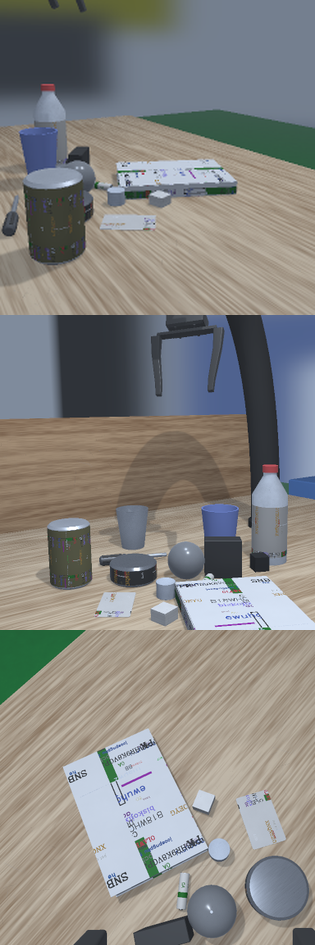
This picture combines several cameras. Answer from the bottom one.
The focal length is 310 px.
The gripper's vertical error to the card, expressed in its own frame, is 0.6 centimetres up.
Horizontally, the ball is offset from the gripper to the right.
Centering the tool tip on the can at [277, 888] calls for a sideways translation of 10.3 centimetres right.
Right now, the block at [203, 802] is 34.8 centimetres from the gripper tips.
From the end effector fingertips to the cylinder at [219, 850] it is 31.5 centimetres.
With respect to the gripper tips, the lateral displacement of the battery is 2.7 centimetres left.
